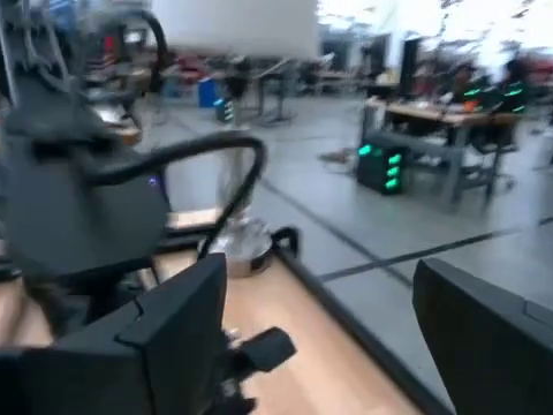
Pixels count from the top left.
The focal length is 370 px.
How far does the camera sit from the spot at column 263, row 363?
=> Its depth is about 22.6 centimeters.
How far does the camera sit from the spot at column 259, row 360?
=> Its depth is about 22.6 centimeters.
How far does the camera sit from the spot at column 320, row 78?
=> Its depth is about 649.6 centimeters.
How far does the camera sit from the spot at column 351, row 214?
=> Its depth is about 315.0 centimeters.
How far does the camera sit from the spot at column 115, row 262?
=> Its depth is about 15.5 centimeters.
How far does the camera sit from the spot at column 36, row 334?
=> Its depth is about 50.4 centimeters.
